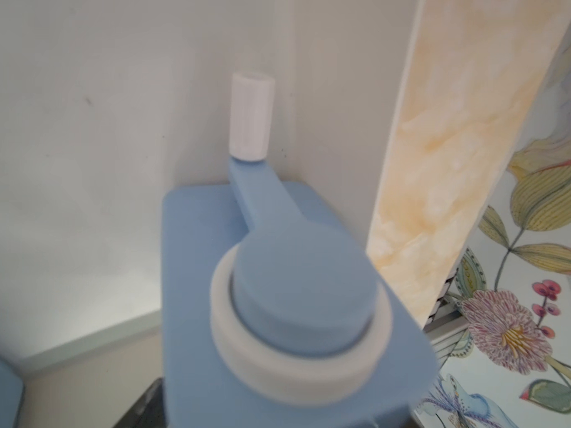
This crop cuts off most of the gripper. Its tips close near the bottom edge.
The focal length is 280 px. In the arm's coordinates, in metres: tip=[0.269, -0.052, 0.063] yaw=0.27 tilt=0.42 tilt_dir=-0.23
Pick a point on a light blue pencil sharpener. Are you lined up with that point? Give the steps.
Light blue pencil sharpener: at (286, 303)
Where the gripper would land: (228, 286)
Offset right in the picture ≈ -0.002 m
Offset up in the picture ≈ 0.063 m (measured parallel to the ground, though from here the point appears below the landing spot)
Picture right, in the arm's axes = (cos(yaw), sin(yaw)) = (cos(0.27), sin(0.27)) = (0.964, 0.267)
Picture up, in the arm's axes = (-sin(yaw), cos(yaw)) = (-0.267, 0.964)
Move = offset right × picture right + offset up × picture up = -0.002 × (0.964, 0.267) + 0.063 × (-0.267, 0.964) = (-0.019, 0.060) m
Target = tip + move = (0.269, -0.052) + (-0.019, 0.060) = (0.250, 0.008) m
Length of the move = √((-0.019)² + 0.060²) = 0.063 m
Lined up (within 0.02 m)? 0.063 ≥ 0.02, so no
